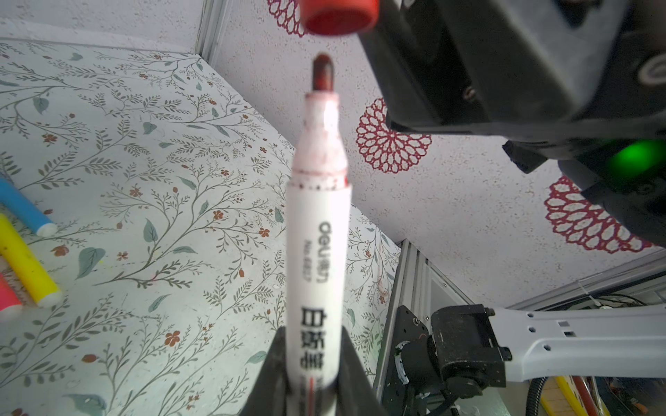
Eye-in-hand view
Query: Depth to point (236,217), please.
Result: 37.4 cm from the camera.
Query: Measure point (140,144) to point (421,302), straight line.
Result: 58.7 cm
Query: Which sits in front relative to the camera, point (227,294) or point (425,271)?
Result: The closer one is point (227,294).
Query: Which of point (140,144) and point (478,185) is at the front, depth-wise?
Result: Point (140,144) is nearer.
